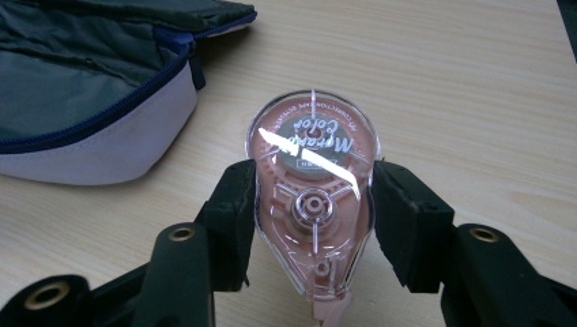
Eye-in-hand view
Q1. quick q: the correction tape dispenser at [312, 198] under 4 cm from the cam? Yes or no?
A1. no

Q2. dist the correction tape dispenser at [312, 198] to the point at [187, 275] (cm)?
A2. It comes to 4.3 cm.

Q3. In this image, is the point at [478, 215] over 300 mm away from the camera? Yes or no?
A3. no

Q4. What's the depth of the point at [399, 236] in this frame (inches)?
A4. Depth: 3.0 in.

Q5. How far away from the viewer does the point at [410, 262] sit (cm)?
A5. I'd estimate 7.1 cm.

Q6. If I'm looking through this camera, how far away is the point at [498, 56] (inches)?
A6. I'd estimate 9.6 in.

